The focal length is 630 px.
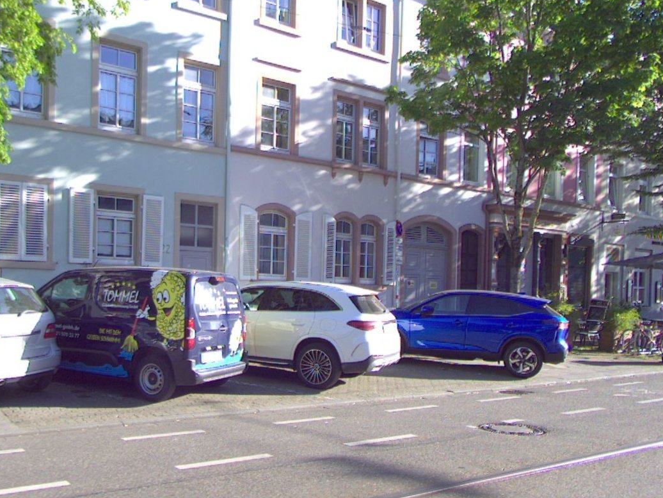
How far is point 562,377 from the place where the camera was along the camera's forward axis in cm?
1322

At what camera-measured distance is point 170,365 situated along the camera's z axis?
8.27m

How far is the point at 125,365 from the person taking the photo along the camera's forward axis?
845 centimetres

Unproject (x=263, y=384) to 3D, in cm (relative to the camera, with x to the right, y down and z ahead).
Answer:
(-108, 208, 990)

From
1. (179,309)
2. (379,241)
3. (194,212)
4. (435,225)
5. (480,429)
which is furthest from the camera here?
(435,225)

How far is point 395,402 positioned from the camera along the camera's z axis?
932 cm

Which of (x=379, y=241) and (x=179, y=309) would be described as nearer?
(x=179, y=309)

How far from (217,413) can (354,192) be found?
11783mm

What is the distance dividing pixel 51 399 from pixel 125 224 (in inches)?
280

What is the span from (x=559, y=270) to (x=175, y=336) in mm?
20207

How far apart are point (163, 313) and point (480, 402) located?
4.77 m

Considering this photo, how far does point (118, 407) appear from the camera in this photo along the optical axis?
7.81m

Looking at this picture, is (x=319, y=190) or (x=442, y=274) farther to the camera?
(x=442, y=274)

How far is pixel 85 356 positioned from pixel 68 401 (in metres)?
1.13

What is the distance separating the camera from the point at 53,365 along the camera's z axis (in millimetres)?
8027

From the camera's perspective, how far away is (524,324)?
13208 millimetres

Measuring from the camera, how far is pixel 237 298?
9.62 m

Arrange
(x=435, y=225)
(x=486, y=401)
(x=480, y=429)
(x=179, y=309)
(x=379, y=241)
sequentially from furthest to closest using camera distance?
(x=435, y=225) > (x=379, y=241) > (x=486, y=401) > (x=179, y=309) > (x=480, y=429)

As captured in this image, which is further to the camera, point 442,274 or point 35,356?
point 442,274

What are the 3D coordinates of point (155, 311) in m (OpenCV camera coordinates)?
(-2.41, 0.81, 8.37)

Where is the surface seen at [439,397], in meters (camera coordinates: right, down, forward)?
(1.64, 2.21, 9.98)

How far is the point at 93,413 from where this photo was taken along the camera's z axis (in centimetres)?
739

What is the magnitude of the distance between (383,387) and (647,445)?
440cm
